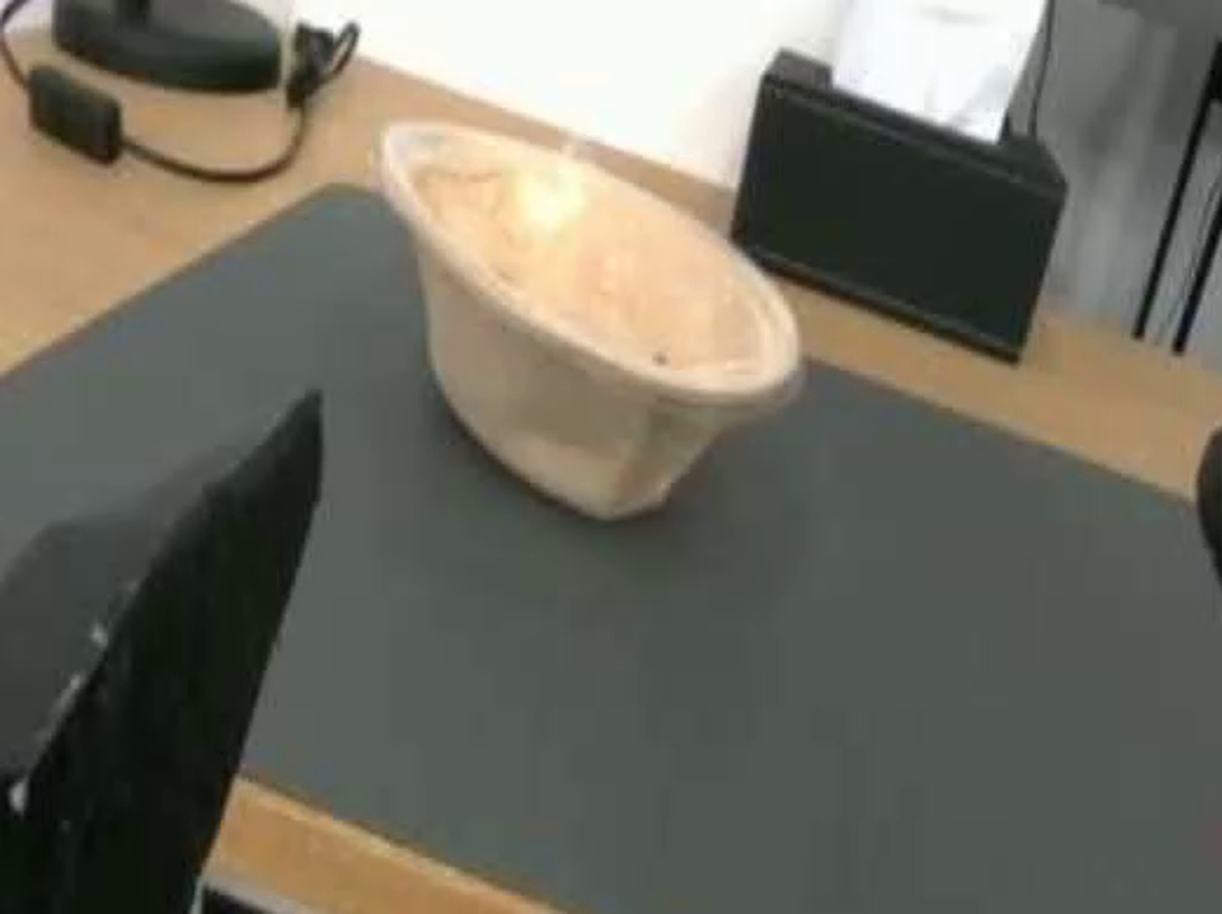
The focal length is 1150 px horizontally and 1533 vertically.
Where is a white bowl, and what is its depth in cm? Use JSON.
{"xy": [627, 397], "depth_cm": 38.1}
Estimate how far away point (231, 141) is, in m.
0.67
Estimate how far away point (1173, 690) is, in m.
0.45
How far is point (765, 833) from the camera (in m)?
0.33
